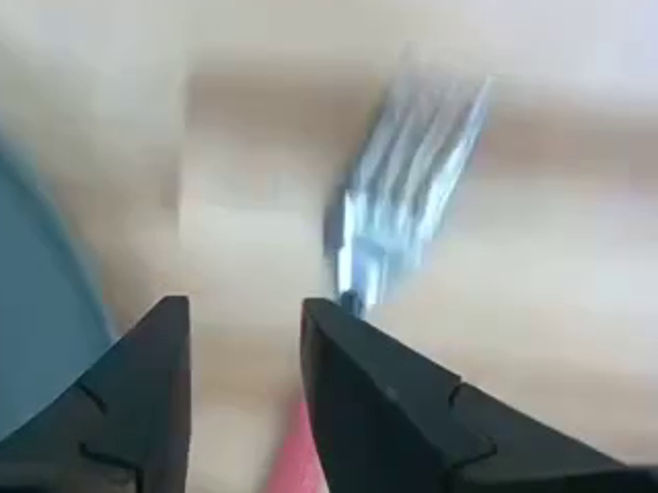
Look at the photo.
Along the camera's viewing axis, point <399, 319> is 192 mm out.
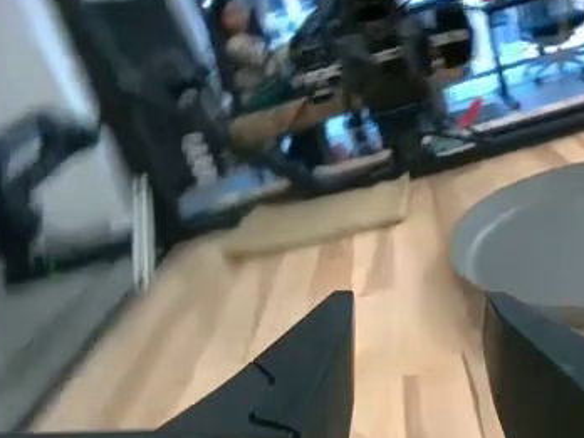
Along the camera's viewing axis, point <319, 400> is 65 mm out.
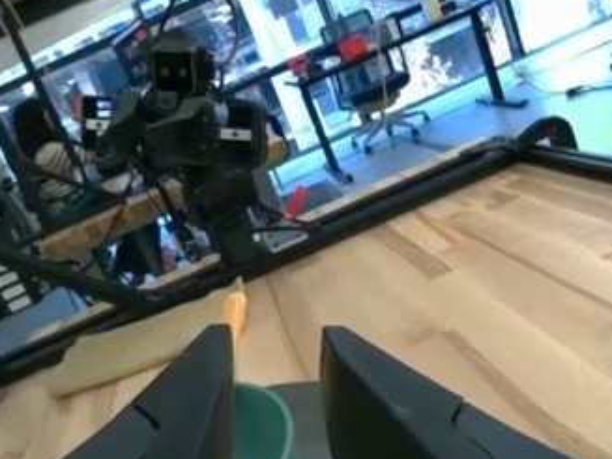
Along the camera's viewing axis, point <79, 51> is 4226 mm out.
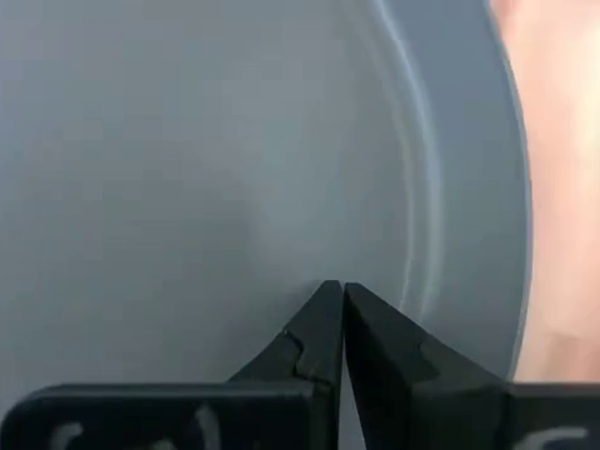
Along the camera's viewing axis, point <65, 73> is 99 mm out.
